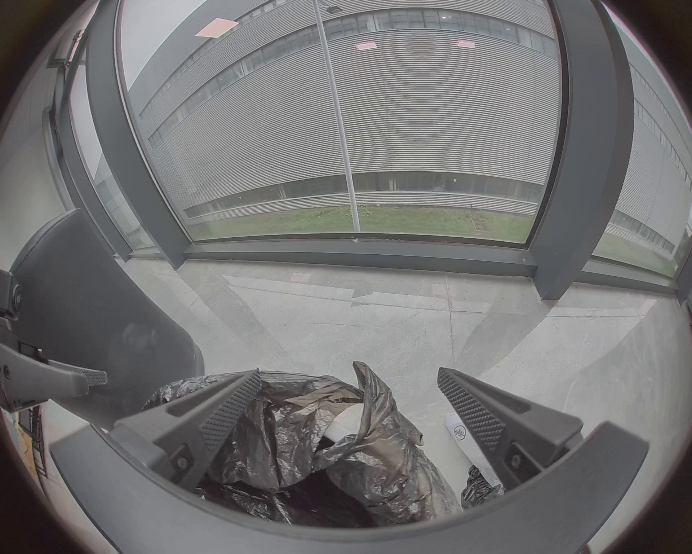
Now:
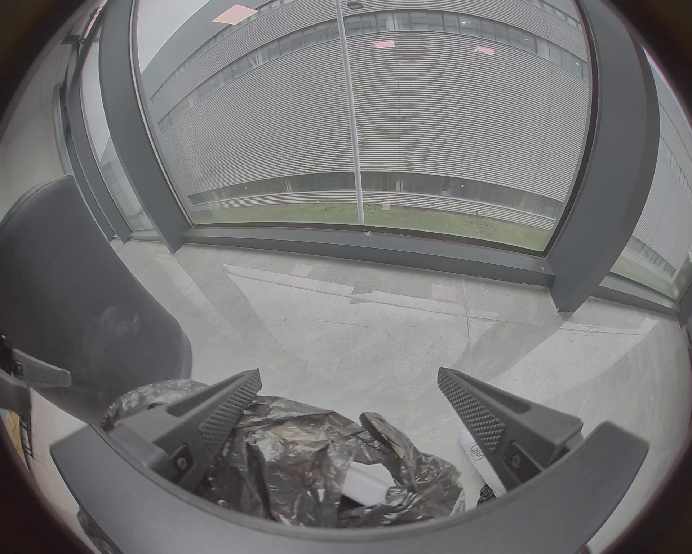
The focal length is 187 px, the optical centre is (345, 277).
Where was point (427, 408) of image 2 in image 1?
[414, 395]
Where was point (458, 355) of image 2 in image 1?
[442, 346]
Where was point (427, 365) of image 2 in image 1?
[412, 356]
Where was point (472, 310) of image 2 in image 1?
[455, 304]
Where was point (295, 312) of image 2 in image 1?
[294, 317]
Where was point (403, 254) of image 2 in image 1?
[388, 257]
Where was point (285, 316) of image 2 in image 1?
[285, 322]
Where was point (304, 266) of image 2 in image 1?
[300, 275]
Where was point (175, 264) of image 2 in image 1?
[178, 280]
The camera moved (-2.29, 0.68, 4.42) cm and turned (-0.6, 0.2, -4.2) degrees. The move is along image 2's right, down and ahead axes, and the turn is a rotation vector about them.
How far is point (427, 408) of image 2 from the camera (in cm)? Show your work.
Match in image 1: (414, 395)
Lens distortion: too large to triangulate
Estimated depth ≈ 23.5 cm
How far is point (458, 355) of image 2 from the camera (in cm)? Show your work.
Match in image 1: (442, 346)
Lens distortion: too large to triangulate
Estimated depth ≈ 28.5 cm
